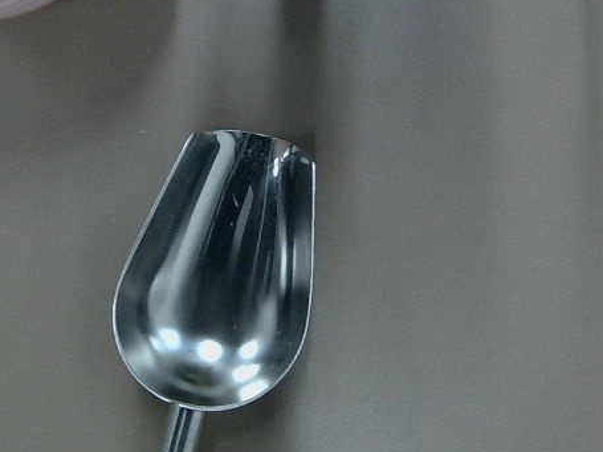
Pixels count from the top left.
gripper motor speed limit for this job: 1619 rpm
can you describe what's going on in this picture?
a shiny metal scoop lies on a plain surface with its handle running off the bottom edge. bright spots of light reflect in its bowl. part of a pale, rounded object peeks in at the top left corner.
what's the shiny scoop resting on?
the scoop is lying on a plain grey surface.
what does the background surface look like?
smooth, plain and grey
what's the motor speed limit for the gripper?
the gripper motor speed limit is 1619 rpm.
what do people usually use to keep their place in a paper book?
a bookmark
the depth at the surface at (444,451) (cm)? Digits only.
33.1
